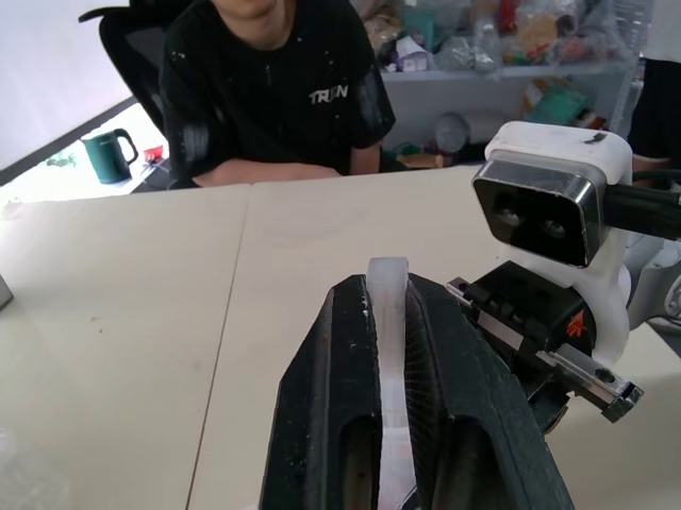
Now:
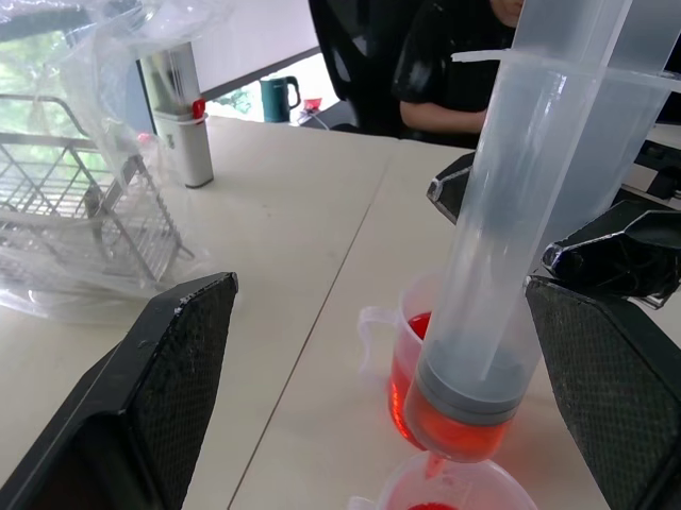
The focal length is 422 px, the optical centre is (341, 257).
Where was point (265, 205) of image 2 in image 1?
[93, 318]
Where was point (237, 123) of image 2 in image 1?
[45, 208]
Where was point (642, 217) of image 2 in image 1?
on the gripper
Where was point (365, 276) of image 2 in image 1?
[247, 386]
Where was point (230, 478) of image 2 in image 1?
out of view
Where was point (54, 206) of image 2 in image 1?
out of view
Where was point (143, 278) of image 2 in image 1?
out of view
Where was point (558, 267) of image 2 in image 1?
on the gripper
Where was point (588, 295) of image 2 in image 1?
on the gripper
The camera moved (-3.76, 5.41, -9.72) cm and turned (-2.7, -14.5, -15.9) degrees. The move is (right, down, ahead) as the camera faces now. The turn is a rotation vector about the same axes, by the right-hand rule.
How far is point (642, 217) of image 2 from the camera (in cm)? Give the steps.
Match in image 1: it moves with the camera, so can't triangulate
Depth by eye ≈ 10.6 cm
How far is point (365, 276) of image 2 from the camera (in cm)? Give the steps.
Match in image 1: (247, 386)
Lens distortion: small
Corrected for the turn = (247, 386) rotated by (2.7, 14.5, 15.9) degrees = (327, 346)
Parallax in y = 346 - 276 = 70 px
Pixels from centre = 346 - 257 = 89 px
Depth = (focal length × move down - pixels from centre × move ahead) / parallax = (422 × 5.41 - 89 × (-9.72)) / 70 = (2283.02 - (-865.08)) / 70 = 3148.1 / 70 = 45.0 cm
